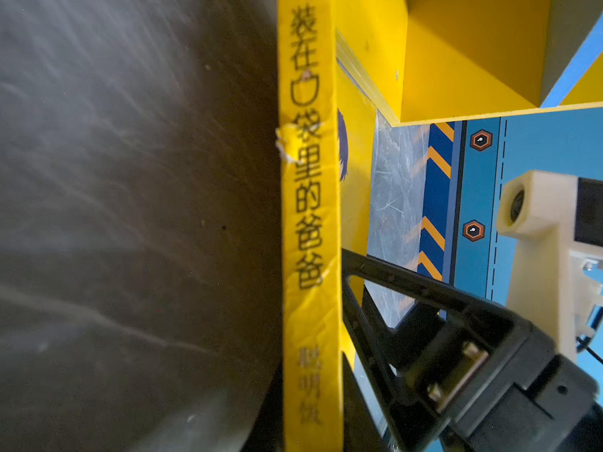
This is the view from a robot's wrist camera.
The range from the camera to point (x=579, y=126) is 475 mm.
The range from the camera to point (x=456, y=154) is 587 mm.
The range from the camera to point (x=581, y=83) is 197 mm.
